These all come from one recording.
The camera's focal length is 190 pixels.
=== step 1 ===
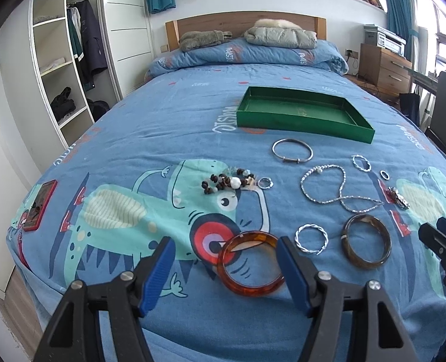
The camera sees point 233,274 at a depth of 173 mm.
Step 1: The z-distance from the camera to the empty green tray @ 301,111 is 418 mm.
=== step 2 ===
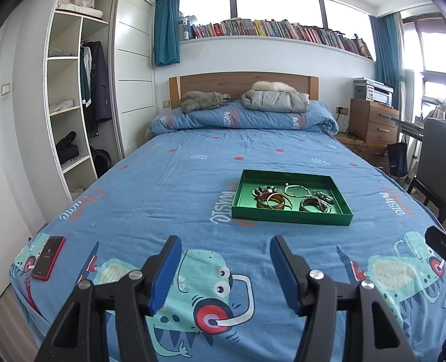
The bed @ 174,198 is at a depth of 537 mm.
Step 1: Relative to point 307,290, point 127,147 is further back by 320 mm.
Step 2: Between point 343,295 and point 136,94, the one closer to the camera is point 343,295.
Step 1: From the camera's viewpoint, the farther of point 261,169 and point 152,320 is point 261,169.
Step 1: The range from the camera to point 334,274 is 152 mm.
